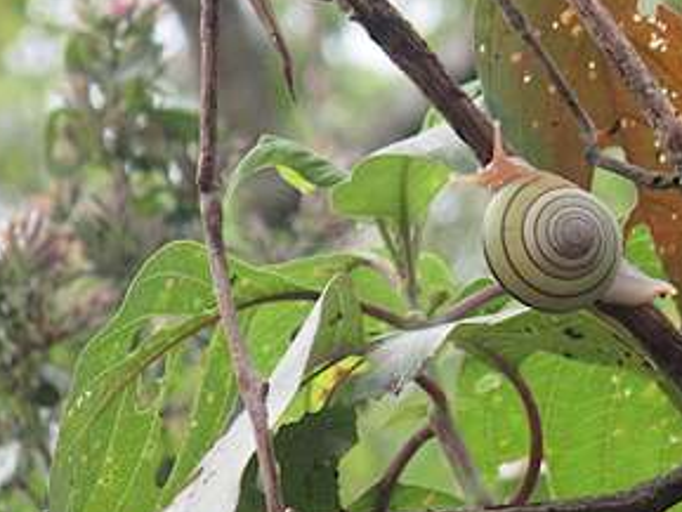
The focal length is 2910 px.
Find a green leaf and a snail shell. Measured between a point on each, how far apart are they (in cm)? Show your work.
Green leaf: pixel (161, 376), depth ≈ 49.8 cm
Snail shell: pixel (551, 244), depth ≈ 38.8 cm
Gap across the image ≈ 6.8 cm
Depth gap = 49.8 - 38.8 = 11.0 cm
Distance = √(gap across the image² + depth gap²) = √(6.8² + 11.0²) = 12.9 cm
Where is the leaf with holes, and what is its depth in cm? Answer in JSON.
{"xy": [612, 104], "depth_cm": 45.5}
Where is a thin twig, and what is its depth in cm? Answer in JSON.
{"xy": [520, 22], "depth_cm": 41.2}
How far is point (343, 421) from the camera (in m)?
0.435
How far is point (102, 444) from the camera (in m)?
0.462
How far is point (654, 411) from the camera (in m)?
0.482
